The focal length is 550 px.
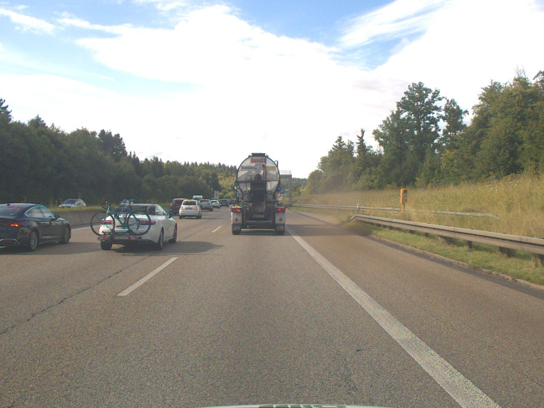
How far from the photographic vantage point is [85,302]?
824 cm

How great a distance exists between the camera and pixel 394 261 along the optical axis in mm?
13995

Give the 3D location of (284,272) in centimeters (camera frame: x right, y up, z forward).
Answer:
(26, -139, 1163)

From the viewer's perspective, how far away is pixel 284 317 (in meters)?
7.19

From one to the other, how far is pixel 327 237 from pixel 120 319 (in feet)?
53.9

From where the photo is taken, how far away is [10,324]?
675cm

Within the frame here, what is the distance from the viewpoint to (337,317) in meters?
7.29

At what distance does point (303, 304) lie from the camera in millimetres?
8199

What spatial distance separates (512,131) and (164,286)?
7943 centimetres

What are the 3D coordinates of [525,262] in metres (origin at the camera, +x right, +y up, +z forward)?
(5.56, -1.23, 12.02)

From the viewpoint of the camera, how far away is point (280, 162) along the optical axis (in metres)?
30.1

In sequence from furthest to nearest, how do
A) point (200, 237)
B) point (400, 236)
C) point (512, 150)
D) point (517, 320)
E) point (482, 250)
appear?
point (512, 150) → point (200, 237) → point (400, 236) → point (482, 250) → point (517, 320)

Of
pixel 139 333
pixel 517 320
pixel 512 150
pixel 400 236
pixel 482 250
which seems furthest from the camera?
pixel 512 150

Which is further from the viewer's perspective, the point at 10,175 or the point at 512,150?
the point at 512,150

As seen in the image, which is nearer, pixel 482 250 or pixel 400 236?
pixel 482 250

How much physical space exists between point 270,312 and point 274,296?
52.2 inches

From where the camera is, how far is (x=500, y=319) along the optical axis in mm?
7082

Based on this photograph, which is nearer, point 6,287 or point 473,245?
point 6,287

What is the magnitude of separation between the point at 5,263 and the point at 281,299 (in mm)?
7982

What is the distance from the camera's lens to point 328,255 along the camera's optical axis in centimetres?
1546

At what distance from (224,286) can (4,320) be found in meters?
3.85

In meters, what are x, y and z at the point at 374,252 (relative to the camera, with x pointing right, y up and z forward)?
(3.09, -1.38, 16.46)

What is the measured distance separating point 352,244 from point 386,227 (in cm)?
699
